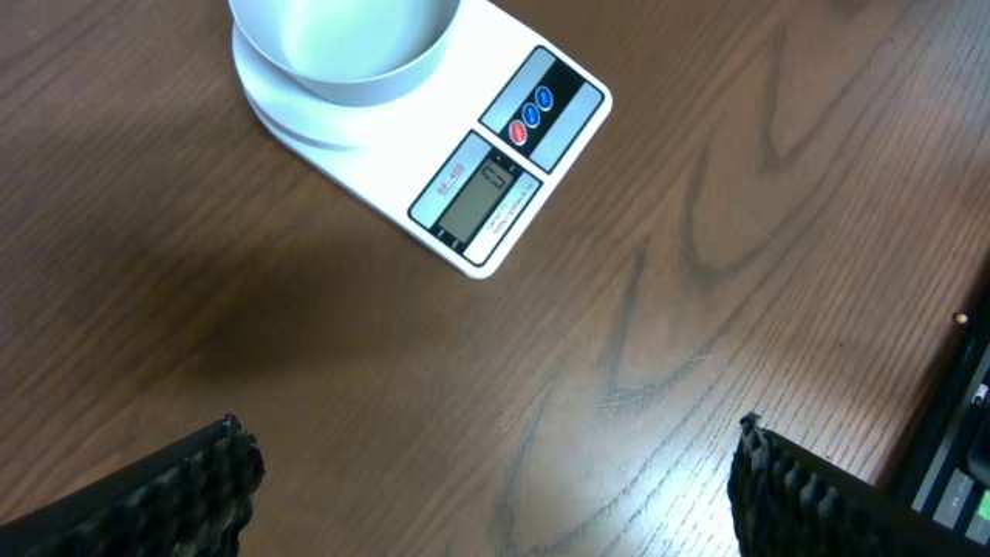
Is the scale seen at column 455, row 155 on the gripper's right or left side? Left.
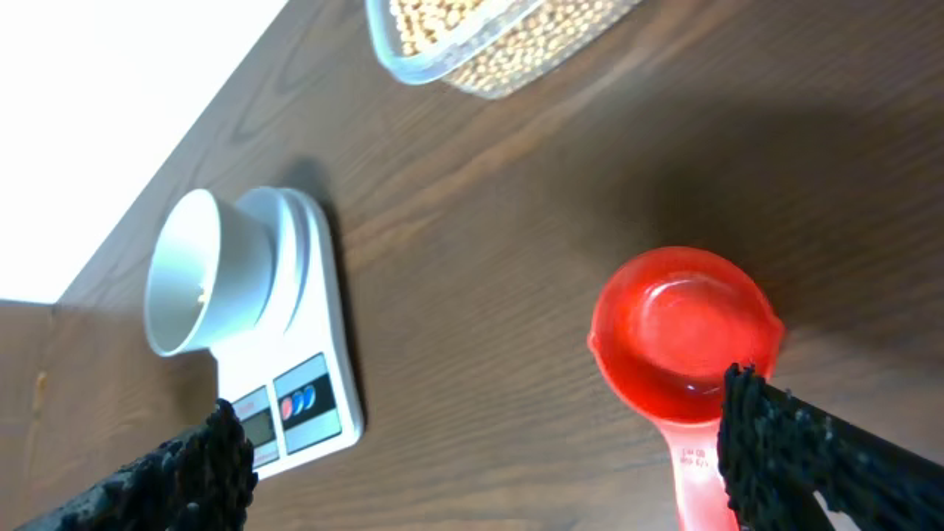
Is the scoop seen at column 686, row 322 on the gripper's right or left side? Right.
